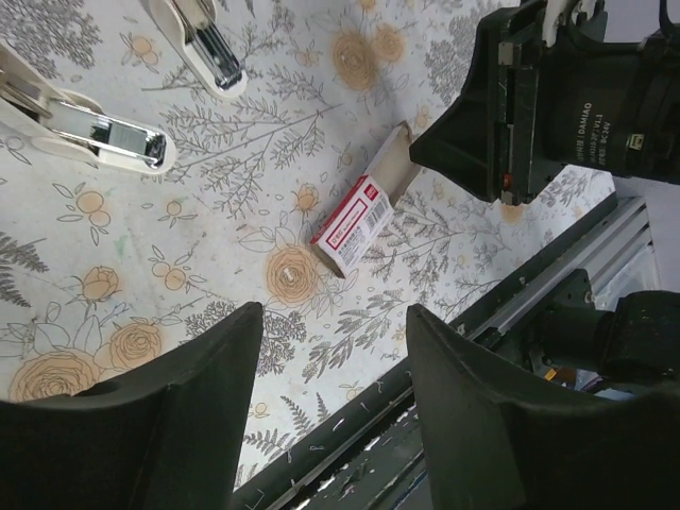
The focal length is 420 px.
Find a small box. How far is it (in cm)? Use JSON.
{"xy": [364, 211], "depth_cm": 29.6}
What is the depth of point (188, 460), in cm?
8.1
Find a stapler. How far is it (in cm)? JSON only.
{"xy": [65, 122], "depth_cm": 19.7}
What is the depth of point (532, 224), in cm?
44.9
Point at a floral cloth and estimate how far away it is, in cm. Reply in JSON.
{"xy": [121, 265], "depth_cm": 22.8}
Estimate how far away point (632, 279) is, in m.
0.584
